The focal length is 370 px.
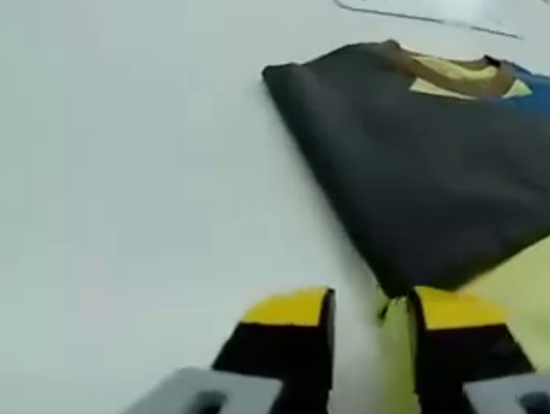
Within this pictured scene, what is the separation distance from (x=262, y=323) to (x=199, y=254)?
5.3 cm

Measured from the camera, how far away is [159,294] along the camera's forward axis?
13.2cm

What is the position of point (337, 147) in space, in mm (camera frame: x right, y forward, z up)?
(31, 176, 29)

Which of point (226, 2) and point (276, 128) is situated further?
point (226, 2)

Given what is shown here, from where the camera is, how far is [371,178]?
0.536 feet

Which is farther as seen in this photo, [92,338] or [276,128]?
[276,128]

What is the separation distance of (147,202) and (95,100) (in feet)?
0.269

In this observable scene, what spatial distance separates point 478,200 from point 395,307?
0.254ft

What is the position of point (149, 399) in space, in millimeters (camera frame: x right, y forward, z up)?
(-29, 67, -42)

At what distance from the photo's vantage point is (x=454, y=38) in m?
0.321

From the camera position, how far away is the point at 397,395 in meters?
0.114

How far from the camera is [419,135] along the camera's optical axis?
0.633 feet

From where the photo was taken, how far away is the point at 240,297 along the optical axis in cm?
13.6

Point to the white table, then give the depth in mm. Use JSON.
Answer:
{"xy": [59, 95], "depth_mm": 187}

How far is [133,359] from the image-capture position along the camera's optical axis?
11.5 cm

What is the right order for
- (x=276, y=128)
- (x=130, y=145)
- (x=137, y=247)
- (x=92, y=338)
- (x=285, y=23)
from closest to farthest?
(x=92, y=338), (x=137, y=247), (x=130, y=145), (x=276, y=128), (x=285, y=23)

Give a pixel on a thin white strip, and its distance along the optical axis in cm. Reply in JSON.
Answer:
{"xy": [412, 14], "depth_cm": 34.0}

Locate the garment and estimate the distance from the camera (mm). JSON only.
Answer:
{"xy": [464, 163], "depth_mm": 182}

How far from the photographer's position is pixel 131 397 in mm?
106

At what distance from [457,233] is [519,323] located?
0.053 metres
